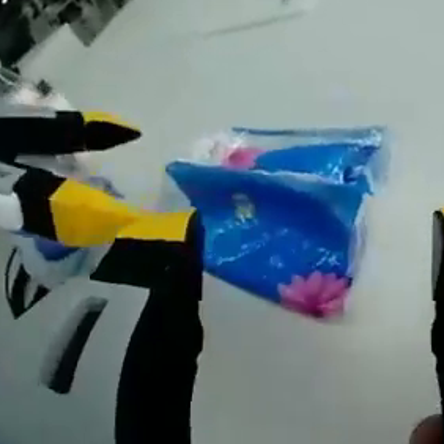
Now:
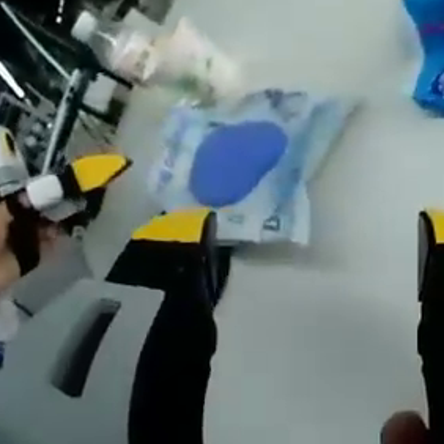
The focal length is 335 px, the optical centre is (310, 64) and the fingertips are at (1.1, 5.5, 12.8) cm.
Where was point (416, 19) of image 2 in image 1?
[180, 185]
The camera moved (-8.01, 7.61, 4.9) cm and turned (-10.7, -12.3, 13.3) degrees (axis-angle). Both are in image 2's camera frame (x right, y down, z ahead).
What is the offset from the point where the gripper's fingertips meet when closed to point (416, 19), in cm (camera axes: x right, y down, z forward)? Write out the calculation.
Same point in image 1: (180, 185)
Lens distortion: too large to triangulate
Depth ≈ 16.9 cm
Right of the camera ≈ 5.6 cm
Down from the camera ≈ -2.4 cm
Offset = (right, down, depth) − fingertips = (5.6, -2.4, 16.9) − (1.1, 5.5, 12.8) = (4.5, -7.9, 4.1) cm
Between the fingers? no
